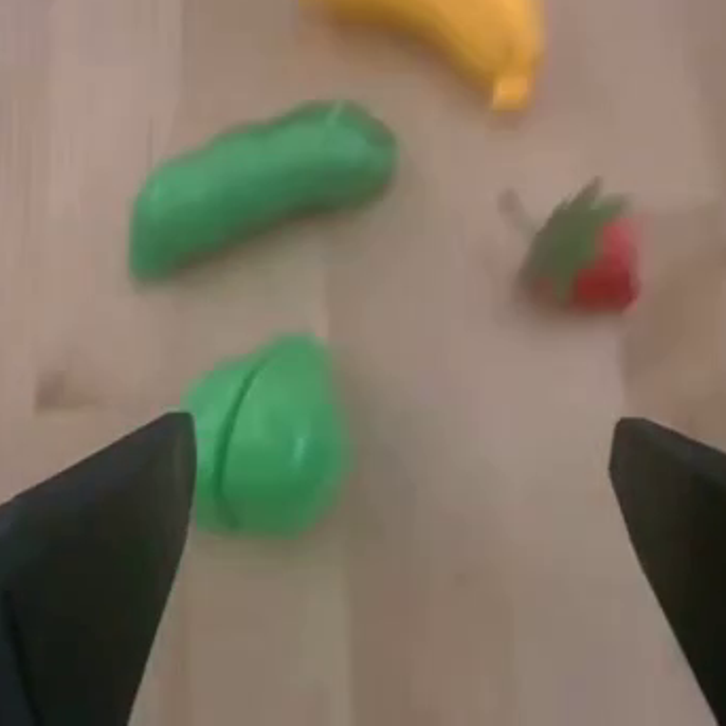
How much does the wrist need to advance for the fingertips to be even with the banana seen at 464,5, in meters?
Roughly 0.158 meters

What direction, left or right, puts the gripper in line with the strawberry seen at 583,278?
Right

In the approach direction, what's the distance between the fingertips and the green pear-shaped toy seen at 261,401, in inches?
Roughly 2.4 inches

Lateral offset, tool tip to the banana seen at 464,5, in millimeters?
Right by 29 millimeters

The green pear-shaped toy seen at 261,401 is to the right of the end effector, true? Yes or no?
No

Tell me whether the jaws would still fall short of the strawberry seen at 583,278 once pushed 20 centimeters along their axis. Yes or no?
No

